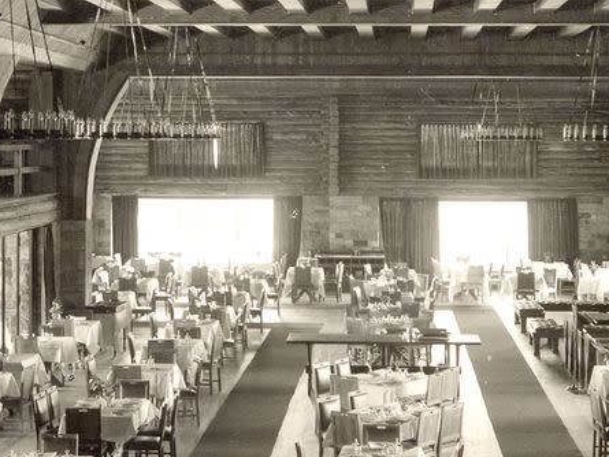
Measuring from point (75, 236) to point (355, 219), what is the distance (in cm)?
906

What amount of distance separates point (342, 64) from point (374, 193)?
8.35 m

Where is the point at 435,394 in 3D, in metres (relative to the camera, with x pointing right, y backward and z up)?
(1.47, -14.32, -1.85)

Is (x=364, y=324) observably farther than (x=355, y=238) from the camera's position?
No

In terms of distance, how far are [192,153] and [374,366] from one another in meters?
13.3

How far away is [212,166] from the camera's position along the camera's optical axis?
29812 millimetres

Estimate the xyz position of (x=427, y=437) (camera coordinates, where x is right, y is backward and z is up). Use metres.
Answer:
(1.23, -12.78, -2.08)

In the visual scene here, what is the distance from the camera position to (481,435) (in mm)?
15108

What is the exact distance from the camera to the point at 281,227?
29767mm

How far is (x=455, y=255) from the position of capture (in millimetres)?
30242

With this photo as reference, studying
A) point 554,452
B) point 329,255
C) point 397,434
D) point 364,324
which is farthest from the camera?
point 329,255

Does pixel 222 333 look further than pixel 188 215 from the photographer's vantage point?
No

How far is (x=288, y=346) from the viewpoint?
2190 centimetres

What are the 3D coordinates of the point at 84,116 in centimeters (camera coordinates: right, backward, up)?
(-361, -2110, 183)

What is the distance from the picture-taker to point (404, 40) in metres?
21.0

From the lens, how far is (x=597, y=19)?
1633 cm

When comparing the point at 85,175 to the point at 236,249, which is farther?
the point at 236,249

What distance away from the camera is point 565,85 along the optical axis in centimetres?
2809

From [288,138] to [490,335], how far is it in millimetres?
8316

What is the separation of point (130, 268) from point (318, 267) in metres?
4.03

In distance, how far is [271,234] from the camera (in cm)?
3017

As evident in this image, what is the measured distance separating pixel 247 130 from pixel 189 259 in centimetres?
357

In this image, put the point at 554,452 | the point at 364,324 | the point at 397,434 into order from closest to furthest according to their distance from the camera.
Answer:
the point at 397,434
the point at 554,452
the point at 364,324
